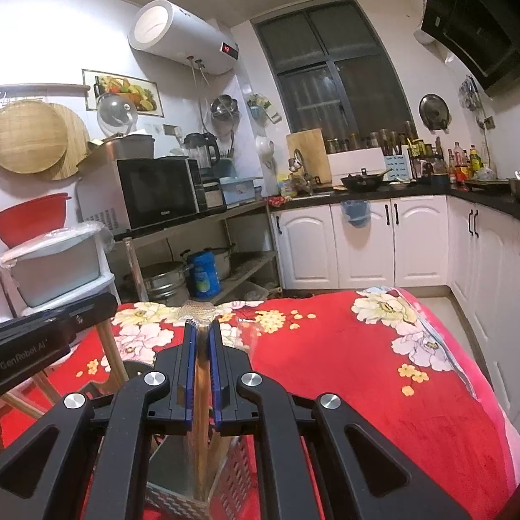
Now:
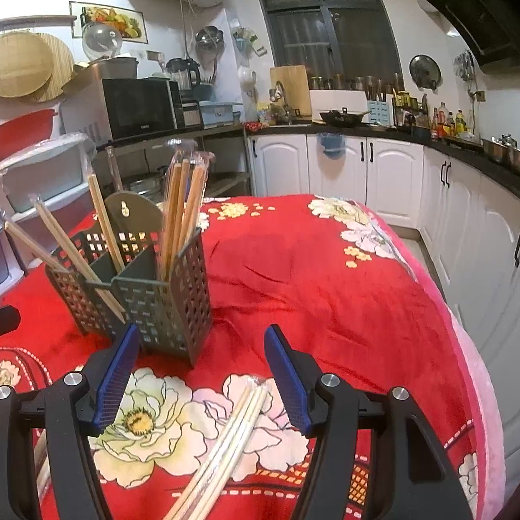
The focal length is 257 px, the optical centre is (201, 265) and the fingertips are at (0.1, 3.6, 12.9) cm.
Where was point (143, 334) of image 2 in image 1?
[172, 509]
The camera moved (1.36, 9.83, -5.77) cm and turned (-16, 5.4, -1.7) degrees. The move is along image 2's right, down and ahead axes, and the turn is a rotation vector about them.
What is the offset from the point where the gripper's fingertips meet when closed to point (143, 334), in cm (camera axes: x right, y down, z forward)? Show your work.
Match in image 1: (172, 509)
Lens distortion: too large to triangulate
Depth by eye ≈ 25.9 cm
Right of the camera ≈ -6.1 cm
Down from the camera ≈ 7.3 cm
From the fingertips = (right, down, depth) − fingertips = (-6.1, 7.3, 25.9) − (0.1, 3.6, 12.9) = (-6.2, 3.7, 13.0) cm
Between the fingers? no
